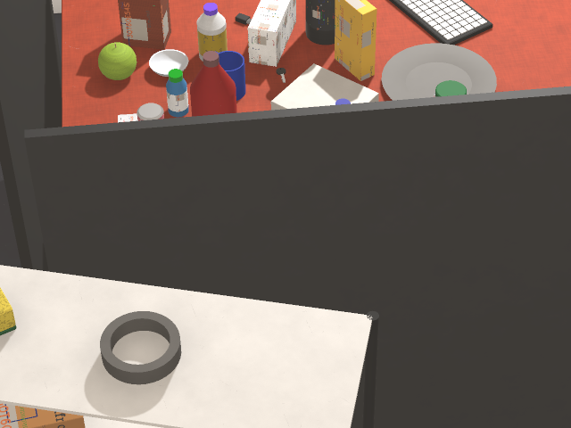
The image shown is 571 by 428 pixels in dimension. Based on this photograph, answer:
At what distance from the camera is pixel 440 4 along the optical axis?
11.221 feet

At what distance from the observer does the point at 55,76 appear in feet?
12.144

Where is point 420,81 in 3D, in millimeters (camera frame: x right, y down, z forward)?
(291, -285, 3251)

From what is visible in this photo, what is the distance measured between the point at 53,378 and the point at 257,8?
1.557m

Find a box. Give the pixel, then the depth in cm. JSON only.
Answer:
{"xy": [355, 37], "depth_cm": 319.6}

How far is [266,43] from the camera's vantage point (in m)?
3.259

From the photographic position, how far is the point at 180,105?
10.384ft

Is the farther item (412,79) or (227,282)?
(412,79)

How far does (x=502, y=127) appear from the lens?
2.588 m

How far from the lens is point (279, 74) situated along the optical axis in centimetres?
327.8

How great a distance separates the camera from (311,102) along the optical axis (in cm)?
317.2

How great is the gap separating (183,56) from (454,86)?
0.624 metres

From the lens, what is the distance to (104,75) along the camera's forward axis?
3250mm

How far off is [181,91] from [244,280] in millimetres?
533

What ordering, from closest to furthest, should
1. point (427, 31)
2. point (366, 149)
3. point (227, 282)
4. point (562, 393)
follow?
1. point (366, 149)
2. point (227, 282)
3. point (562, 393)
4. point (427, 31)

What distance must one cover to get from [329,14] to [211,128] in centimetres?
85.3

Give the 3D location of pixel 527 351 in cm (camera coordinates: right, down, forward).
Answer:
(48.6, 27.6, 302.9)

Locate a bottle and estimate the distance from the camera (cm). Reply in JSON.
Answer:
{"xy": [177, 94], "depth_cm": 314.1}

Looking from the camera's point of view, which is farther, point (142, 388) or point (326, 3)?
point (326, 3)
